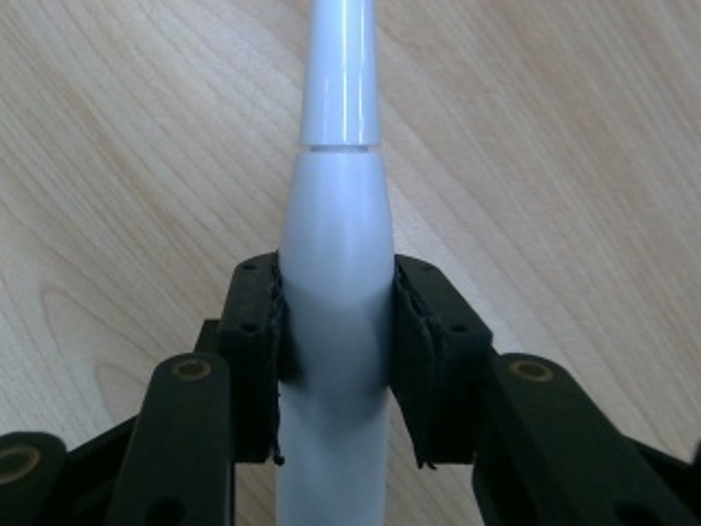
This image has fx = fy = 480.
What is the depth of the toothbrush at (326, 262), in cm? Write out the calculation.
Real size ~ 2.2 cm
Edges: (279, 262), (393, 263)
Size in the image = sqrt((393 - 279)**2 + (263 - 262)**2) = 114 px
Depth = focal length * real size / size in the image = 480 * 2.2 / 114 = 9.3 cm
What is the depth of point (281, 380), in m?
0.095
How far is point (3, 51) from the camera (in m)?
0.142
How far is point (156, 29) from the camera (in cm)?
14.2
